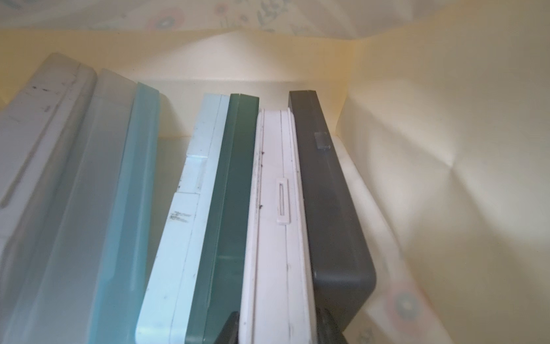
From the lens, the spot at (224, 161) is about 15.4 cm away.
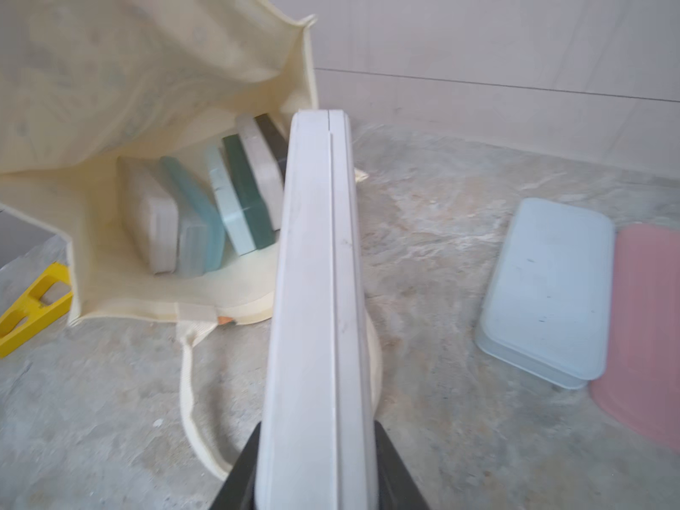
From the lens, the pencil case at (309, 265) is about 8.9 cm away.
